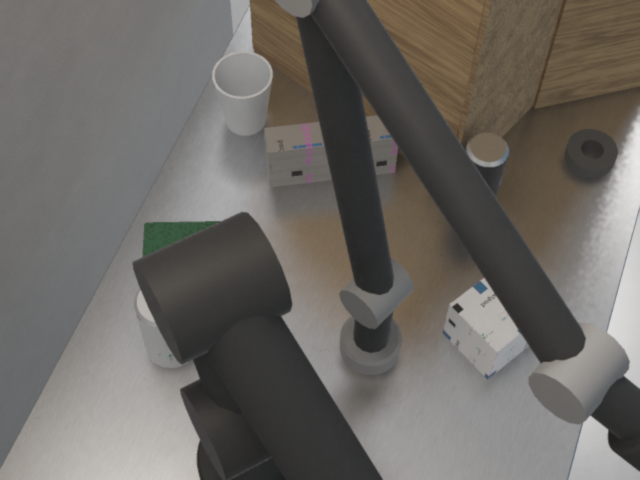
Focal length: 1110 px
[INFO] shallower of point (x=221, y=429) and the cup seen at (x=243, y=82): Point (x=221, y=429).
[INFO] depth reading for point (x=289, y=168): 148 centimetres.
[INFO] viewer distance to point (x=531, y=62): 146 centimetres.
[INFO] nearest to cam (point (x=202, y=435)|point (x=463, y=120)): Point (x=202, y=435).
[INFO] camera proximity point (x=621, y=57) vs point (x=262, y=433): Point (x=262, y=433).
